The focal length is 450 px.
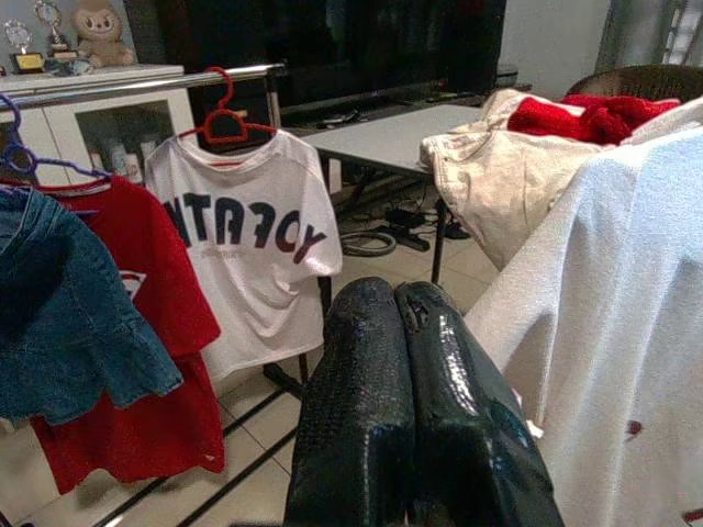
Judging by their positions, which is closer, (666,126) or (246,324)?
(666,126)

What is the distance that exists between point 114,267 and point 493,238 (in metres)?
0.599

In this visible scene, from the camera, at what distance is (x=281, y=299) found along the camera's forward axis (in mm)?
1008

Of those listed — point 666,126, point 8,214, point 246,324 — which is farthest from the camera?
point 246,324

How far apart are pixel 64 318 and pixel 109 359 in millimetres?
85

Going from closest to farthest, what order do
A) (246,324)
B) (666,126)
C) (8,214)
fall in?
(8,214), (666,126), (246,324)

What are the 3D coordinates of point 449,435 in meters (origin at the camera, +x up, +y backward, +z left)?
(-0.022, -0.058, -0.012)

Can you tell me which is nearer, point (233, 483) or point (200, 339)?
point (200, 339)

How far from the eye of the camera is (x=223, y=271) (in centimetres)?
96.1

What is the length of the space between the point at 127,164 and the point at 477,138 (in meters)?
0.924

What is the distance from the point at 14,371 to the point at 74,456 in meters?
0.284

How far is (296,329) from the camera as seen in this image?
1.065 metres

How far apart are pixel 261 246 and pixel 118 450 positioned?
1.632 feet

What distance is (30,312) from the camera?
63.0 centimetres

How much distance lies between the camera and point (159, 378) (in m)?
0.656

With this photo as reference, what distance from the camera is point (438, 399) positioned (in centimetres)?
6.1

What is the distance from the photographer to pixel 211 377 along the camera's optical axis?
1037 millimetres

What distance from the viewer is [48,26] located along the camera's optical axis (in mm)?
1237

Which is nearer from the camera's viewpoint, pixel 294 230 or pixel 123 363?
pixel 123 363

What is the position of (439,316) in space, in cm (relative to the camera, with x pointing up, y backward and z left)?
(-0.9, -7.4, -1.4)

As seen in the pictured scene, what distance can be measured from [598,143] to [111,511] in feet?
4.231

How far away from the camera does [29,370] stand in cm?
67.2

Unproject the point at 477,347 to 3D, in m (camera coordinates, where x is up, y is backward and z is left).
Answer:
(-0.013, -0.071, -0.019)
